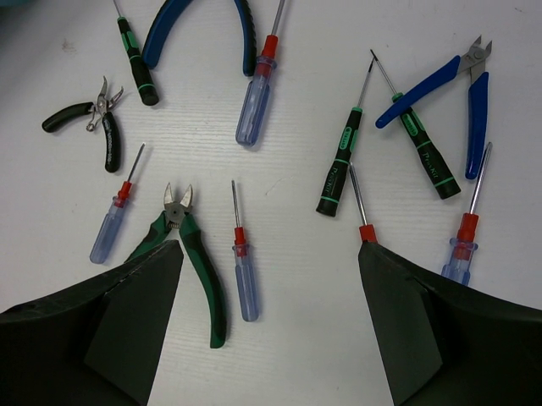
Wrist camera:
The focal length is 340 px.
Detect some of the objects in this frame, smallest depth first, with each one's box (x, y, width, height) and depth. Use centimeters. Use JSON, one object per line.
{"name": "blue transparent screwdriver", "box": [441, 142, 52, 144], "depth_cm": 26.3}
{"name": "green black screwdriver", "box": [370, 49, 91, 151], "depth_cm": 26.8}
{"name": "blue pliers", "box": [376, 36, 116, 143], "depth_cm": 27.3}
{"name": "green black screwdriver", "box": [316, 59, 58, 158], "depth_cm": 28.0}
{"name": "blue transparent screwdriver", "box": [231, 180, 28, 141], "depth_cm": 29.3}
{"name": "blue transparent screwdriver", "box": [235, 0, 50, 146], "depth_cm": 29.7}
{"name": "green pliers", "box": [127, 184, 100, 164], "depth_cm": 30.5}
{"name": "green black screwdriver", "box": [113, 0, 46, 106], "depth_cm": 31.6}
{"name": "blue transparent screwdriver", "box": [90, 143, 56, 121], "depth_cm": 32.2}
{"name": "blue pliers", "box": [142, 0, 115, 76], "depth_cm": 32.7}
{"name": "black pliers", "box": [42, 76, 82, 97], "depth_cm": 33.2}

